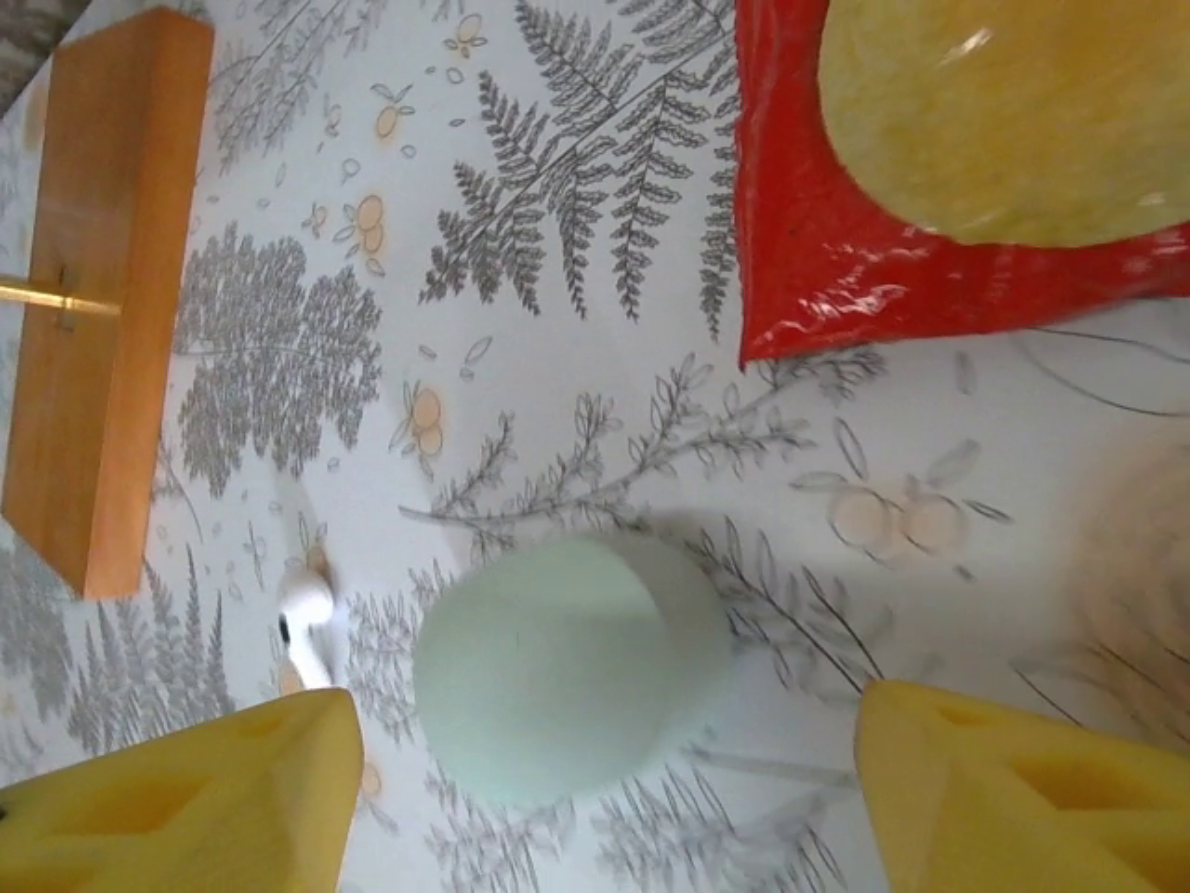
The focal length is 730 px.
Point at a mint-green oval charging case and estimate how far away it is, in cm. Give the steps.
Location: (568, 666)
Opposite edges: (516, 549), (624, 778)
Size in pixels = √((624 - 516)² + (778 - 549)²) = 253 px
True size ≈ 3.9 cm
Depth = focal length · true size / size in pixels = 730 · 3.9 / 253 = 11.3 cm
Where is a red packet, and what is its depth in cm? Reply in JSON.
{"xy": [893, 261], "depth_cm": 9.4}
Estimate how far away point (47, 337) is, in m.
0.307
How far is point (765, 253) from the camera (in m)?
0.108
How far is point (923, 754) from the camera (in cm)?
7.6
